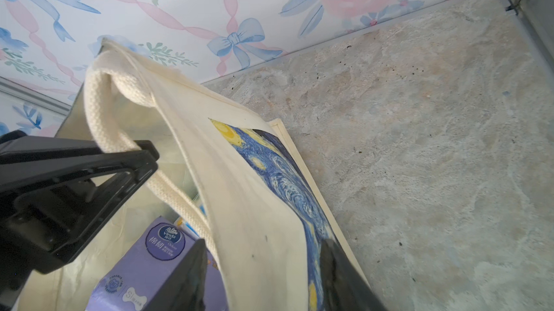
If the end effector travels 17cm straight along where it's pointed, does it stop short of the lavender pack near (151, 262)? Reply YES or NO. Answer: NO
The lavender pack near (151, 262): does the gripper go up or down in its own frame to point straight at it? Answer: down
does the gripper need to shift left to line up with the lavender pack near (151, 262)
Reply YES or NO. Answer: YES
